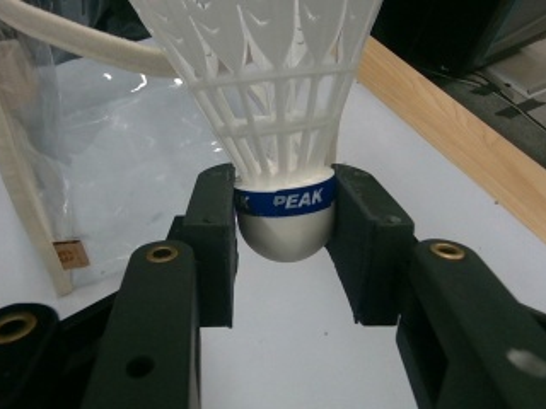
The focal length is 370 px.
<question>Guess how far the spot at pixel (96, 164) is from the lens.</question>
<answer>35.3 cm.</answer>
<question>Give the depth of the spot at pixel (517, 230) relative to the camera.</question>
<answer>32.9 cm.</answer>
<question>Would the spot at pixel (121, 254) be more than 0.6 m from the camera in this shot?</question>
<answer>Nope.</answer>
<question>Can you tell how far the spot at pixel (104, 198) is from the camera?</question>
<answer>33.0 cm.</answer>
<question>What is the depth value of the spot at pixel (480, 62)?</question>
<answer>148.1 cm.</answer>
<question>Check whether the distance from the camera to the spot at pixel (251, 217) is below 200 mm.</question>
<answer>Yep.</answer>
